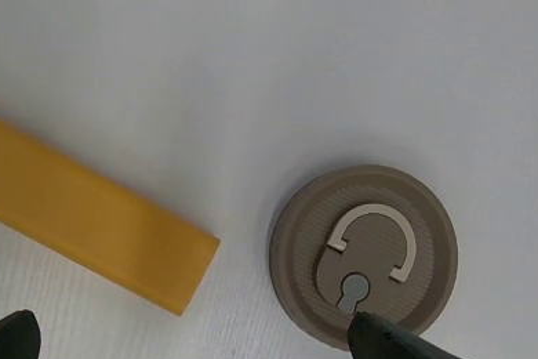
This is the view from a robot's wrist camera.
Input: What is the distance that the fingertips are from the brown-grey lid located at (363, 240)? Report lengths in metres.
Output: The brown-grey lid located at (363, 240) is 0.204 m away.
